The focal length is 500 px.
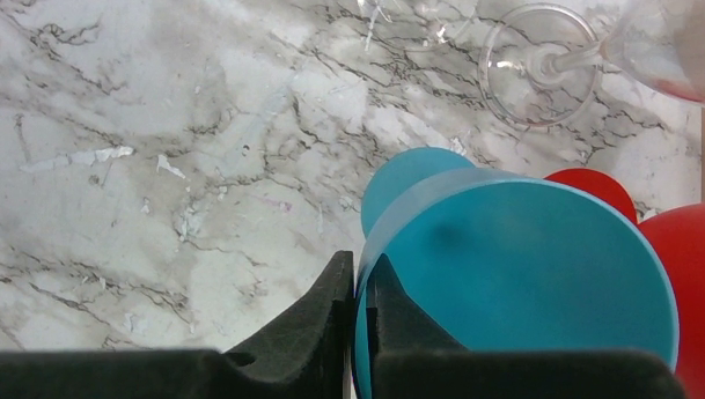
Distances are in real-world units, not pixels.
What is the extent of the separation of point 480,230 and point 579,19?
163mm

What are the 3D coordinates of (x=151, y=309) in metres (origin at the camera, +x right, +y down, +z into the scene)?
(-0.114, 0.062, 0.291)

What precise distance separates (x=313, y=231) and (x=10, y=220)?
16.4 centimetres

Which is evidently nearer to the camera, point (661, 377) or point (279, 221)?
point (661, 377)

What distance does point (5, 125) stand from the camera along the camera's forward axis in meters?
0.275

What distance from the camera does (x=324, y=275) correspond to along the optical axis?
4.87 inches

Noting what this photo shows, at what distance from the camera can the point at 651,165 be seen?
0.279 metres

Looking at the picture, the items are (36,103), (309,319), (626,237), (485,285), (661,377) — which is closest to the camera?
(661,377)

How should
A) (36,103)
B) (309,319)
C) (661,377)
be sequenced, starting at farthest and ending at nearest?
(36,103)
(309,319)
(661,377)

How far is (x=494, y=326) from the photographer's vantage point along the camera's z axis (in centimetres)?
17.3

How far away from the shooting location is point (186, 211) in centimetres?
28.2

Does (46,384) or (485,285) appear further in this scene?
(485,285)

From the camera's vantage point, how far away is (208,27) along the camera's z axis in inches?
10.51

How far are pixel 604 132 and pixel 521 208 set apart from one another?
15.7cm

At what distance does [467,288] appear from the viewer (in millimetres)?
183

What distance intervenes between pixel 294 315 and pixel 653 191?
0.862 feet

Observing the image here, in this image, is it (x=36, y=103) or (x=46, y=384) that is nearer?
(x=46, y=384)

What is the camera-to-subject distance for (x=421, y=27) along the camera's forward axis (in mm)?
267

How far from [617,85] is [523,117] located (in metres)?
0.057

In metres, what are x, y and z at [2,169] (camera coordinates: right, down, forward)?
(-0.187, -0.016, 0.278)

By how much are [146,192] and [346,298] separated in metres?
0.201

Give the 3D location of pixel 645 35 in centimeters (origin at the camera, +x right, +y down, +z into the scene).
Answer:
(8.1, -4.6, 13.3)

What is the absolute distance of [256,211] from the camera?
282 millimetres
